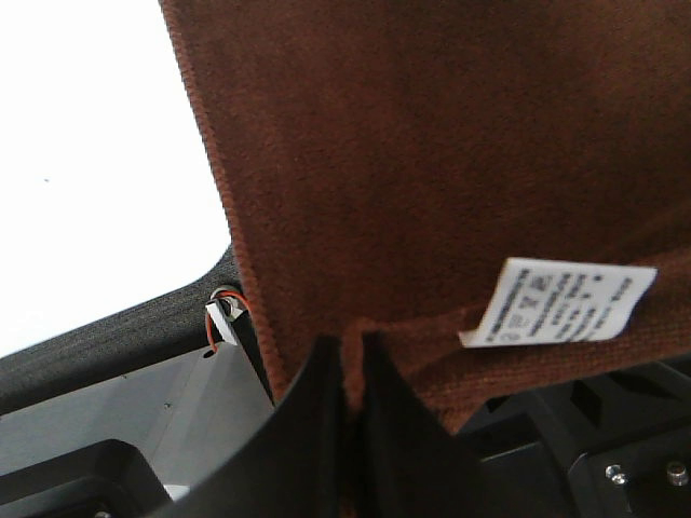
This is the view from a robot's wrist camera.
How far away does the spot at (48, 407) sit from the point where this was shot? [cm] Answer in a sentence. The spot at (48, 407) lies at roughly 109.4 centimeters from the camera.
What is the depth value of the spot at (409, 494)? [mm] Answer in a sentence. The distance from the camera to the spot at (409, 494) is 63 millimeters.
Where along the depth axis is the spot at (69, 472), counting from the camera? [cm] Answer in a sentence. From the lens, the spot at (69, 472) is about 28.2 centimeters away.
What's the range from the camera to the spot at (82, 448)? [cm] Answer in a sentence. The distance between the lens and the spot at (82, 448) is 29.5 centimeters.
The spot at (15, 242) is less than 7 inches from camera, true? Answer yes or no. No.
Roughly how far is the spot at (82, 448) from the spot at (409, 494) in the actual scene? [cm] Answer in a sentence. As the crow flies, the spot at (82, 448) to the spot at (409, 494) is 29.0 centimeters.
